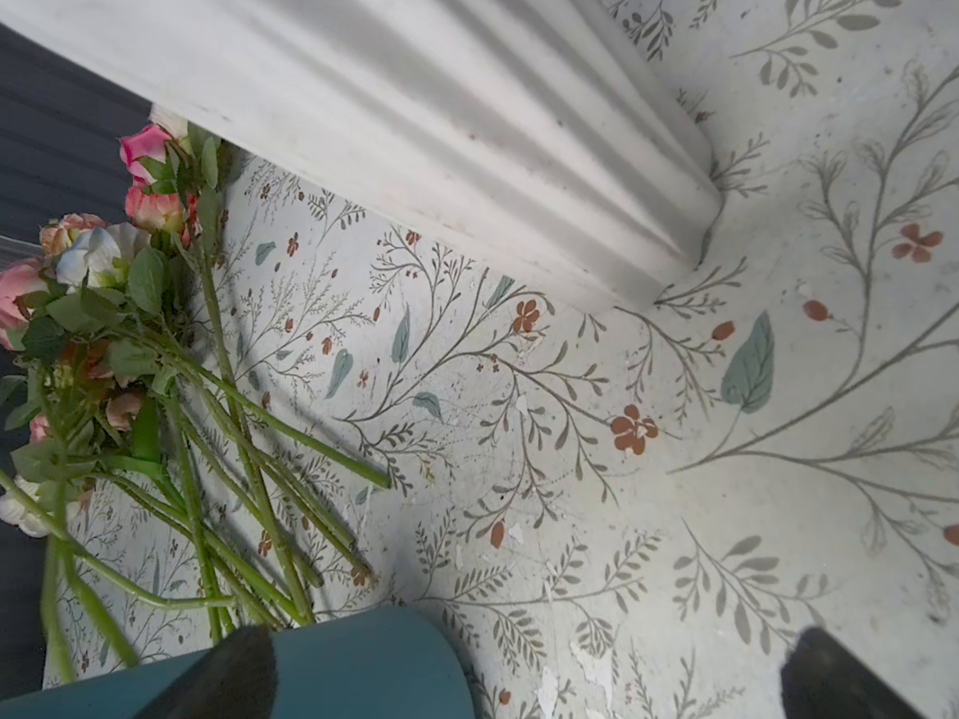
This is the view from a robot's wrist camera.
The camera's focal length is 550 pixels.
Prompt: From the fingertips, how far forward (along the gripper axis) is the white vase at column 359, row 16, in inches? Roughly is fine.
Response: 2 inches.

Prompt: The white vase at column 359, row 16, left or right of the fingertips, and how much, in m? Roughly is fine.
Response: Left: 0.03 meters.

